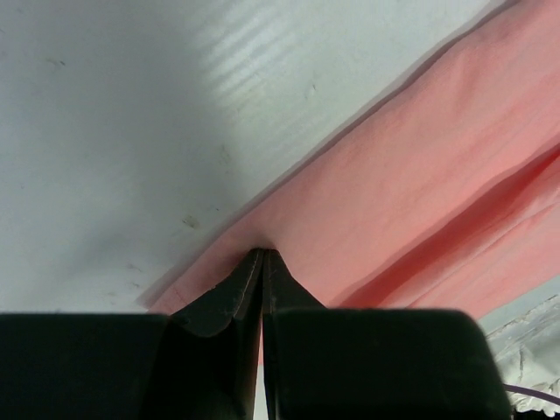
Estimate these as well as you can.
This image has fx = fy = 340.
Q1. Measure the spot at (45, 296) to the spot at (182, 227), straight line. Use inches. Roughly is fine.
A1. 2 in

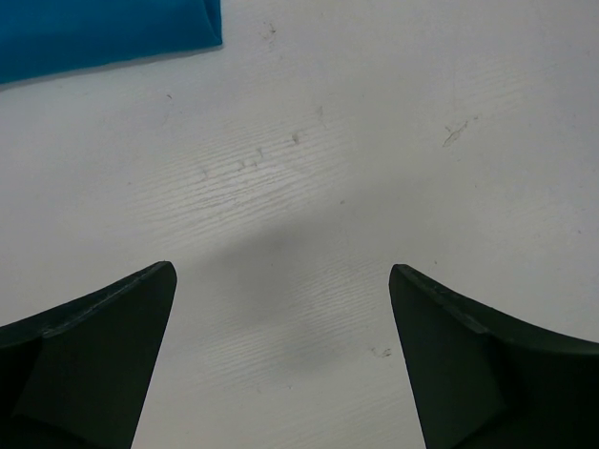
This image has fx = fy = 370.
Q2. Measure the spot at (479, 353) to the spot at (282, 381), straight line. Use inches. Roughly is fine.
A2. 10 in

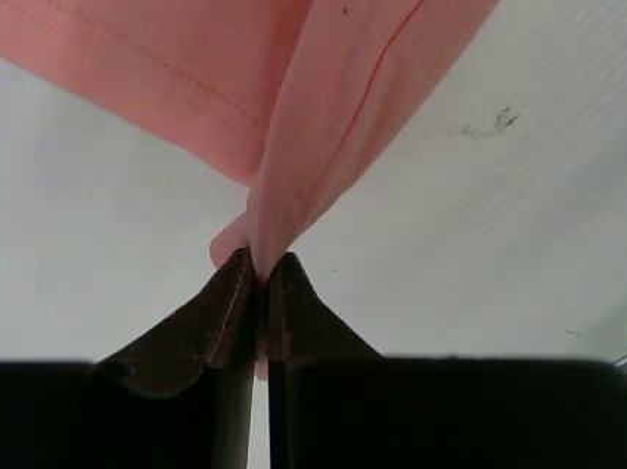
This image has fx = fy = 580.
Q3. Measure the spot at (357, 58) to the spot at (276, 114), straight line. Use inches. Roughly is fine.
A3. 1 in

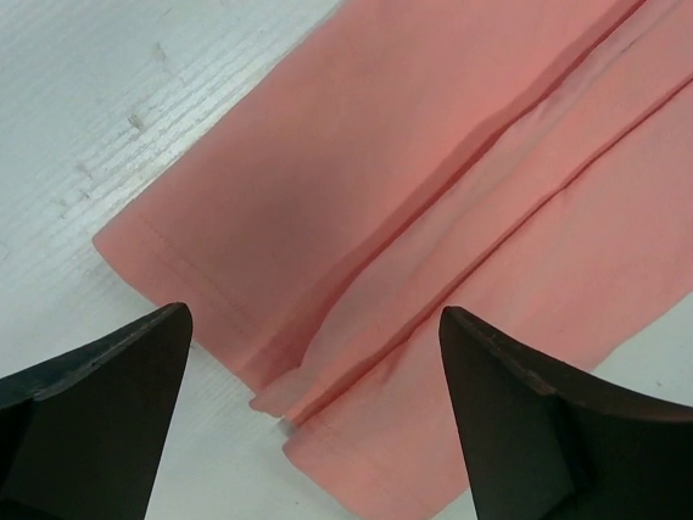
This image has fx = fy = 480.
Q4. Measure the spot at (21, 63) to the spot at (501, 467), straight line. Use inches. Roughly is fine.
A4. 9 in

